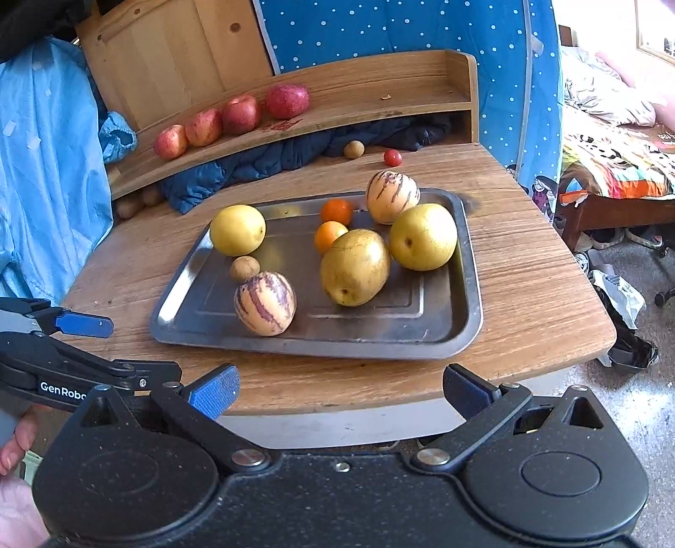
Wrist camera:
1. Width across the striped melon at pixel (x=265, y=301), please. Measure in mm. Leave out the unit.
46
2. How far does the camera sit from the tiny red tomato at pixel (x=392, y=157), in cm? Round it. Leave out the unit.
39
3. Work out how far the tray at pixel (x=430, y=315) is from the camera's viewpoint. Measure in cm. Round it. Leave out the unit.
23
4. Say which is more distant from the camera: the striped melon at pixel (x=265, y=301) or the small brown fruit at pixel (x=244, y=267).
small brown fruit
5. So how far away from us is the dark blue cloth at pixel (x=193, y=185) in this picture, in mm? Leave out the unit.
439
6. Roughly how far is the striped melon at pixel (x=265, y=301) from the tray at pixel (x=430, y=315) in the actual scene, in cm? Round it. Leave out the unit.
12
